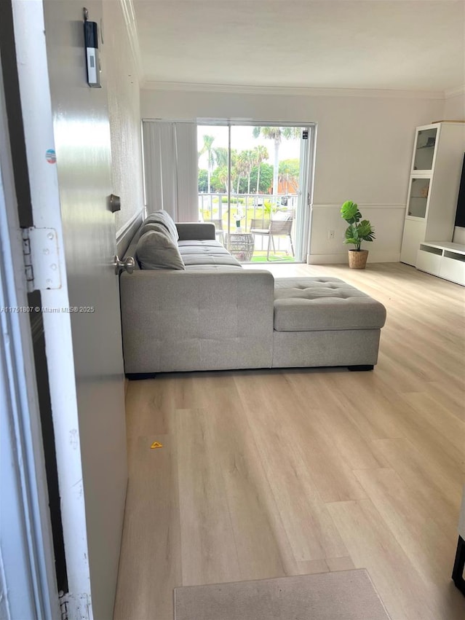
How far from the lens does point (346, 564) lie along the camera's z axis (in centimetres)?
133

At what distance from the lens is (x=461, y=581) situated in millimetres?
1257

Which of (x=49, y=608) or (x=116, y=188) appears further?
(x=116, y=188)

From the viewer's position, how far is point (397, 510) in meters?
1.56

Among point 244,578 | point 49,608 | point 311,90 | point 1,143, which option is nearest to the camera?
point 1,143

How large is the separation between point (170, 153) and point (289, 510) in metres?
5.10

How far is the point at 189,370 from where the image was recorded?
2.60 metres

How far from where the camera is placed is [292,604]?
1207 mm

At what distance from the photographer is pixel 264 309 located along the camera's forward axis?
2.55 metres

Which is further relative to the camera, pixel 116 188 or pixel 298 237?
pixel 298 237

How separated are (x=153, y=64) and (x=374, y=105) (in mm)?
3013

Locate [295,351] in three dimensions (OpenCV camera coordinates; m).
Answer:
(0.39, 0.25, 2.67)

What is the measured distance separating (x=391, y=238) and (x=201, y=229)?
2.90 m

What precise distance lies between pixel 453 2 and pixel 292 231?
418 cm

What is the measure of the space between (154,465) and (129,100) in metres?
3.30

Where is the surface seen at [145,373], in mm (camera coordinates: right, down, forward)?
(-509, 369, 2552)

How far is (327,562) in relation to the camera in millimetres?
1338

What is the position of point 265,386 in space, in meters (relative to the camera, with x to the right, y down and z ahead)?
(0.19, 0.44, 2.51)

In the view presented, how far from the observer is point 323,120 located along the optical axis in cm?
586

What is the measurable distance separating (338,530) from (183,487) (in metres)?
0.57

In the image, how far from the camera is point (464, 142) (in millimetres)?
5428

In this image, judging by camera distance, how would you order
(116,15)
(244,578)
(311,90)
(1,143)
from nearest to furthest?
(1,143) → (244,578) → (116,15) → (311,90)

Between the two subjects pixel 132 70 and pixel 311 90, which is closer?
pixel 132 70
